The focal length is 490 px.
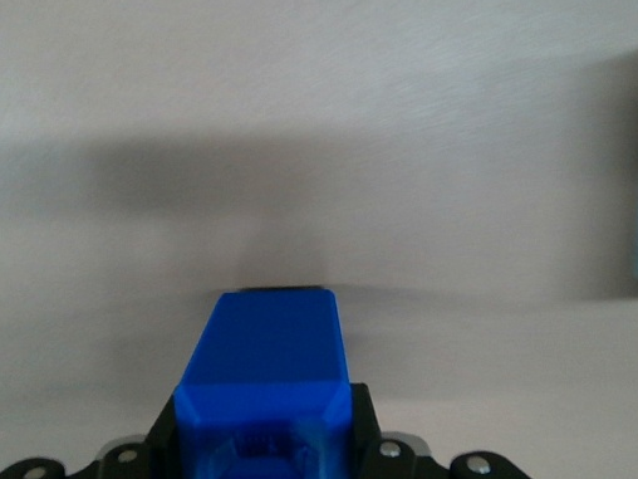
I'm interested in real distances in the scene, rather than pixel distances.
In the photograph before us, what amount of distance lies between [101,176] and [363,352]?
126 mm

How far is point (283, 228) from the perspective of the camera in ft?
0.624

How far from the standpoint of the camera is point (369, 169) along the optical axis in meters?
0.186

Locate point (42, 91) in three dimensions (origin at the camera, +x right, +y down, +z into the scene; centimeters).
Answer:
(-10.3, -5.5, 17.5)

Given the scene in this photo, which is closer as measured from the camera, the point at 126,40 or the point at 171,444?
the point at 171,444

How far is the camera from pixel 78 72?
0.174m

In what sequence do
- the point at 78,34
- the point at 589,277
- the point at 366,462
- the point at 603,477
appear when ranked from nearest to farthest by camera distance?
the point at 366,462
the point at 78,34
the point at 589,277
the point at 603,477

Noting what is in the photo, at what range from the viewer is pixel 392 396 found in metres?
0.208

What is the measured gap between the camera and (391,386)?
20.7cm

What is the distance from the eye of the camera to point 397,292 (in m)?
0.198

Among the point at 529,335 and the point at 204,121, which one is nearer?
the point at 204,121

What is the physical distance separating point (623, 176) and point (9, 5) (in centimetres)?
23.8

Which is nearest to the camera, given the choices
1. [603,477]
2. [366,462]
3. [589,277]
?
[366,462]

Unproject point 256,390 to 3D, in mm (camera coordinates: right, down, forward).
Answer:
(-16, 38, 121)

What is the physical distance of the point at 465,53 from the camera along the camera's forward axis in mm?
177

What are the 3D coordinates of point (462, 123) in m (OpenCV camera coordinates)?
(0.054, -0.044, 0.183)

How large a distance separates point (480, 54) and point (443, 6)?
0.022 m

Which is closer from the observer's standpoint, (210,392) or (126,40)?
(210,392)

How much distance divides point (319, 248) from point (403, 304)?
4.2cm

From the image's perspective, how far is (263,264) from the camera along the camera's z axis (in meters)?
0.193

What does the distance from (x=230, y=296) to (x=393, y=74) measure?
10.3cm

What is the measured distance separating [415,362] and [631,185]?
4.32 inches

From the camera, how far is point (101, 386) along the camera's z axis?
0.668ft
